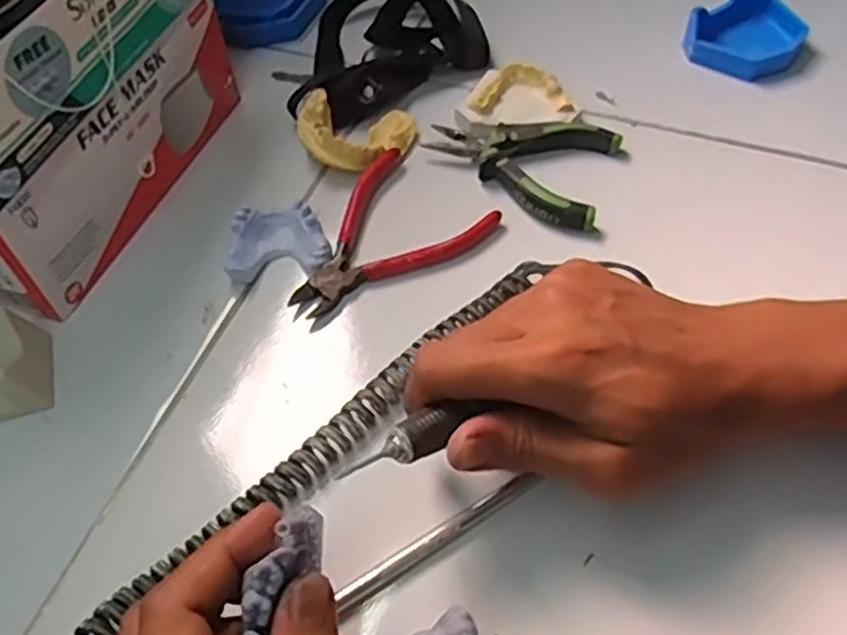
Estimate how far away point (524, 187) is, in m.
0.453
